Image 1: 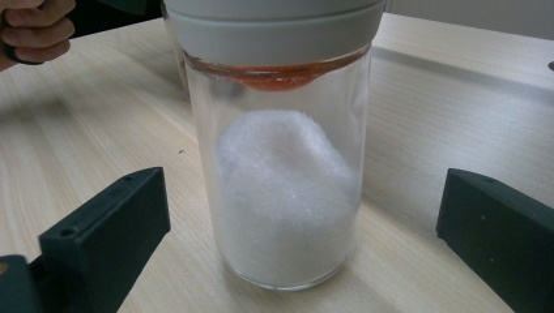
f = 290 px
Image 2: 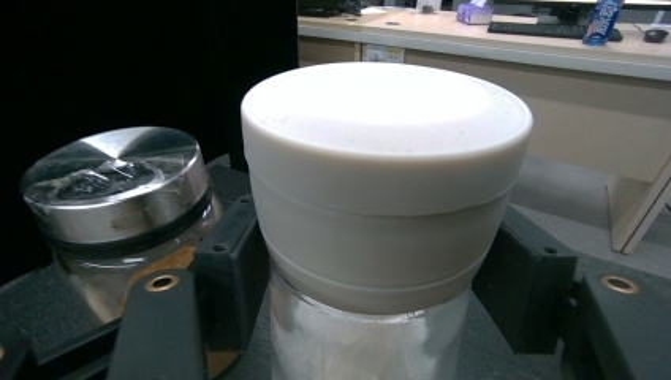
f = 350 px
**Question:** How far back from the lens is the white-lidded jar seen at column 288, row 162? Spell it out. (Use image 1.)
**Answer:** Ten centimetres

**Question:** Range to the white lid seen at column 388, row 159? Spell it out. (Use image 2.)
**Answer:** Five centimetres

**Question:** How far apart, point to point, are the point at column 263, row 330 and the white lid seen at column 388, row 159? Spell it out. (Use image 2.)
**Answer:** Forty-one centimetres

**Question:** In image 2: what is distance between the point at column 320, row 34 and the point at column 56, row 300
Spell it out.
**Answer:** One hundred fifty-two centimetres

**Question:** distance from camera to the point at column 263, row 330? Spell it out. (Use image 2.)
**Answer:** Forty-one centimetres

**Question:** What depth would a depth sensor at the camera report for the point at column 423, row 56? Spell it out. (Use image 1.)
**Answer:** Thirty-four centimetres

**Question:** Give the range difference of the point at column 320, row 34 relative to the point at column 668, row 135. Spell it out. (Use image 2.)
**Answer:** Fifty-one centimetres

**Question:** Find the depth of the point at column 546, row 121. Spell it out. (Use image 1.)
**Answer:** Twenty-three centimetres

